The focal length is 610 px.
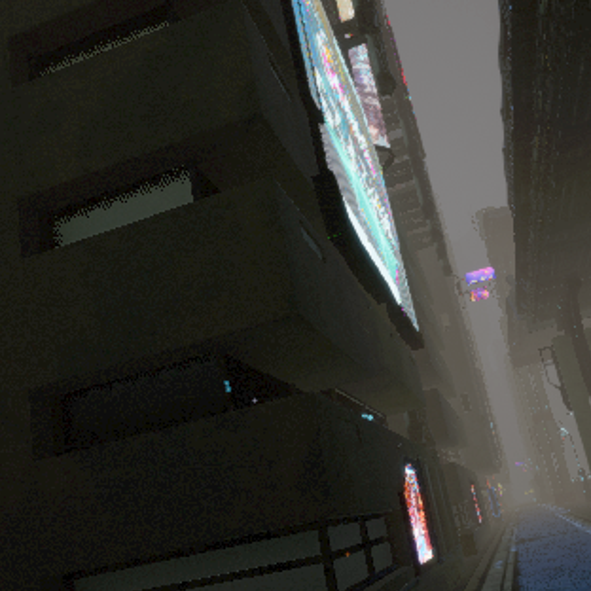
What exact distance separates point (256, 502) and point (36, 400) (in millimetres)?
3702

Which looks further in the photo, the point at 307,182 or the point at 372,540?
the point at 307,182

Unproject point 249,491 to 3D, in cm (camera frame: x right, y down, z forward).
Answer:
(-54, 238, 716)

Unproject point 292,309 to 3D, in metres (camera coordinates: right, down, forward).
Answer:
(-0.01, 0.21, 7.70)

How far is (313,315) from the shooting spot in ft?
27.5

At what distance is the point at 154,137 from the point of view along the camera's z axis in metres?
9.32

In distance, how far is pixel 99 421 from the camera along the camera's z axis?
8774 mm

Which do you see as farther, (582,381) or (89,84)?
(582,381)

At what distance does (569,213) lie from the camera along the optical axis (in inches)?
837

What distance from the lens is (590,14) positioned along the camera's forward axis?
505 inches

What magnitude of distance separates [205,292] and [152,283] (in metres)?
0.83

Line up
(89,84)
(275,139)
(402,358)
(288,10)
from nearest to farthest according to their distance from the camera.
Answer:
1. (275,139)
2. (89,84)
3. (288,10)
4. (402,358)

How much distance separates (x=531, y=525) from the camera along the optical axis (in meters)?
33.0

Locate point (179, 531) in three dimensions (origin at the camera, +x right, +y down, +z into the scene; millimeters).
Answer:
(-1405, 2903, 7310)

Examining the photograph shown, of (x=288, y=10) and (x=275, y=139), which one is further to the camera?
(x=288, y=10)

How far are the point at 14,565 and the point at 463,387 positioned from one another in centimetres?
3641

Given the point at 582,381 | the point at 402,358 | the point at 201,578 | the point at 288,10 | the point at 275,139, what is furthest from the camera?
the point at 582,381

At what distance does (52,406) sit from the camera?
901cm

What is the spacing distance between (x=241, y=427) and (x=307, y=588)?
212 cm

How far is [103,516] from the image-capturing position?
25.4 ft

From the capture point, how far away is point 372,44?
2044 cm

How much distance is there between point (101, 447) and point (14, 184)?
176 inches

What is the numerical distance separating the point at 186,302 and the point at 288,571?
3704 millimetres
